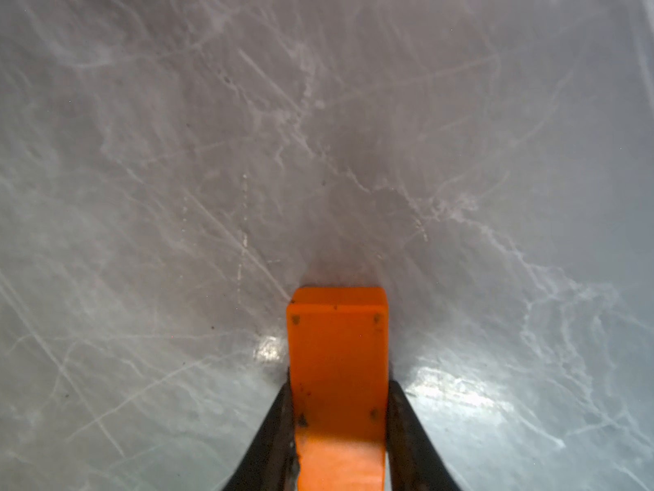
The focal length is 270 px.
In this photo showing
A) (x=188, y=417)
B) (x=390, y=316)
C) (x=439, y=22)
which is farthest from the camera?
(x=188, y=417)

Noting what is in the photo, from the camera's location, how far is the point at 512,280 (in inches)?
3.22

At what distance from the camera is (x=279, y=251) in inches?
3.52

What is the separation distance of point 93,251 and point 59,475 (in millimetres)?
103

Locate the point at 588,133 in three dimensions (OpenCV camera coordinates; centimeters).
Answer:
(7.1, -2.8, 7.0)

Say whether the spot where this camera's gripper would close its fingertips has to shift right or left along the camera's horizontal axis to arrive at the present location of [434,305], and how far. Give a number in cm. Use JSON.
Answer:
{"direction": "right", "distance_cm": 2.9}

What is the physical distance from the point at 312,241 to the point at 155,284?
5.7 centimetres

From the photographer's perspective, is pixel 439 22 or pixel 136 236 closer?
pixel 439 22

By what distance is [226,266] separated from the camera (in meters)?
0.093

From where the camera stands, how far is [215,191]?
0.087 metres

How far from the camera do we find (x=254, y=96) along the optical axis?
0.079 meters

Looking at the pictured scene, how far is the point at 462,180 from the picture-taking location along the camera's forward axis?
0.252 ft

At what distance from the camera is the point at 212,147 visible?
0.084m

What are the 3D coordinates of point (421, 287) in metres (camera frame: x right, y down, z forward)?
(0.030, 0.013, 0.086)

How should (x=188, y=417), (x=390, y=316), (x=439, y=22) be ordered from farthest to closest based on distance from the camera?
1. (x=188, y=417)
2. (x=390, y=316)
3. (x=439, y=22)

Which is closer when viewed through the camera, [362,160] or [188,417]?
[362,160]

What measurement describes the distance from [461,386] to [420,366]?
0.62 inches

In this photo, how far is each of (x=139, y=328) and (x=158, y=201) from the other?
0.045 meters

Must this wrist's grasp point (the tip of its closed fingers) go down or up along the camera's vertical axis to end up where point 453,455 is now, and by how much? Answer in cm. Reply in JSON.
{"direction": "down", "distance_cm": 2.3}

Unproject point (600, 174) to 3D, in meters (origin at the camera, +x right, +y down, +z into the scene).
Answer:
(0.076, -0.018, 0.072)

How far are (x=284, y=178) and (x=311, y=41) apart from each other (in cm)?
3.5

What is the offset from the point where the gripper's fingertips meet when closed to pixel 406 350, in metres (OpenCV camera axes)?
(0.021, -0.016, -0.004)

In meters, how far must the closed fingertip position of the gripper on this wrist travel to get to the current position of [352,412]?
0.014

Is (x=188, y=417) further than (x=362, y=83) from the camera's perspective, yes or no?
Yes

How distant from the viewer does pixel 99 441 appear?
12.0cm

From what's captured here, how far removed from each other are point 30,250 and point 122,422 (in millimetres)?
69

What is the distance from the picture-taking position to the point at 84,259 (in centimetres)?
10.0
